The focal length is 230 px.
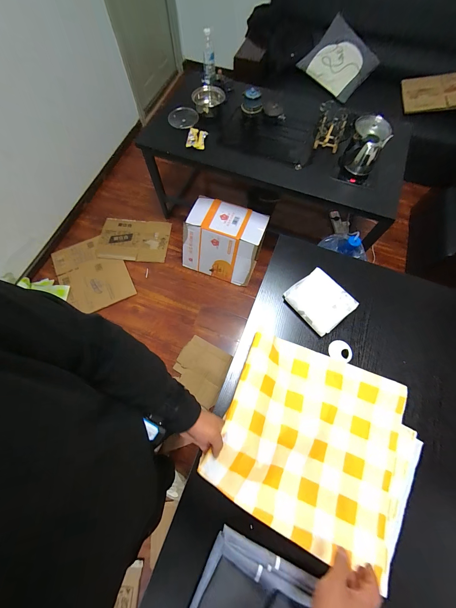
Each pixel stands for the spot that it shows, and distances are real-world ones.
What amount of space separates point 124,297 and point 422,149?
6.587 ft

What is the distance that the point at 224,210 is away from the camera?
4.059 ft

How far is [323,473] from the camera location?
491 millimetres

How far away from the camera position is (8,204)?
1.27 m

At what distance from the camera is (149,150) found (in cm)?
111.0

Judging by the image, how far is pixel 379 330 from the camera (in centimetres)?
64.7

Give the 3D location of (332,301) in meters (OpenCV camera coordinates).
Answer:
(0.258, -0.007, 0.580)

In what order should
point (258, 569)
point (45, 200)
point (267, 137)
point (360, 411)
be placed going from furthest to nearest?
point (45, 200) → point (267, 137) → point (360, 411) → point (258, 569)

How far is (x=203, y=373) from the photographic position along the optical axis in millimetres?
1210

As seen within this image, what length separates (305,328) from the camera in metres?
0.61

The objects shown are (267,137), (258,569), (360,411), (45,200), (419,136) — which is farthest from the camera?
(419,136)

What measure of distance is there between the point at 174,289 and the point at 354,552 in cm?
122.6

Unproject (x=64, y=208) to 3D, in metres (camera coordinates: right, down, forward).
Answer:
(-0.924, -0.541, 1.325)

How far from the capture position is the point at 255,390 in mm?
493

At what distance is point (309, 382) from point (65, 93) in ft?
3.81

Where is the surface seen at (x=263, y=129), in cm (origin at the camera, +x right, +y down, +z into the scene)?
(17.4, -84.5, 113.8)

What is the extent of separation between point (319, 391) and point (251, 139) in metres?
1.13

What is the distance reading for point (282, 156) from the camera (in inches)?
44.06

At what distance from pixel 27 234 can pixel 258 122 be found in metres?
1.46

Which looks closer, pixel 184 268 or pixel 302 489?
pixel 302 489

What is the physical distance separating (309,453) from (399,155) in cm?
127.3

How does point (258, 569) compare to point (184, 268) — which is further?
point (184, 268)

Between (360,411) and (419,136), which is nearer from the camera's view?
(360,411)
